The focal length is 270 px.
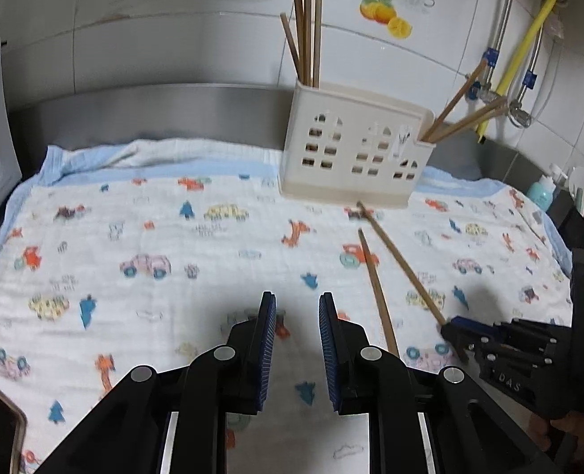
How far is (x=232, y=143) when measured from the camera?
1.273ft

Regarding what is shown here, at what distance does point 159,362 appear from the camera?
172 millimetres

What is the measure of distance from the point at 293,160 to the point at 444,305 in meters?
0.240

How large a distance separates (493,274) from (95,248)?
0.495 meters

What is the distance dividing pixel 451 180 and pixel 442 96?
0.184 metres

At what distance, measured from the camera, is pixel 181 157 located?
357 millimetres

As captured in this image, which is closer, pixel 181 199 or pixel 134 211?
pixel 134 211

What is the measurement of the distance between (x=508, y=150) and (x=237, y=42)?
0.667 meters

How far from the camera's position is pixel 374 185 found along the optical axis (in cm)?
34.9

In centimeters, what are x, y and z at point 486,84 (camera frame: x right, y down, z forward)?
(37.7, -29.5, 37.2)

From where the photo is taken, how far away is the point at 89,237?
9.44 inches

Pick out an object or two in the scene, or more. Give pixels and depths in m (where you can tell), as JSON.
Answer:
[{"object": "cream house-shaped utensil holder", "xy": [356, 152], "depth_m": 0.310}, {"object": "yellow hose", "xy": [530, 36]}]

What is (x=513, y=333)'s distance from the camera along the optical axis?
17.9 cm

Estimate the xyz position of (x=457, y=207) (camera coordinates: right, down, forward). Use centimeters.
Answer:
(29.6, -5.2, 42.7)

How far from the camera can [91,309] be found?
7.28 inches

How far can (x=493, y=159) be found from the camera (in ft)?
1.730

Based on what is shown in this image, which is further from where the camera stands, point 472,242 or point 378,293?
point 472,242

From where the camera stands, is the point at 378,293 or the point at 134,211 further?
the point at 134,211
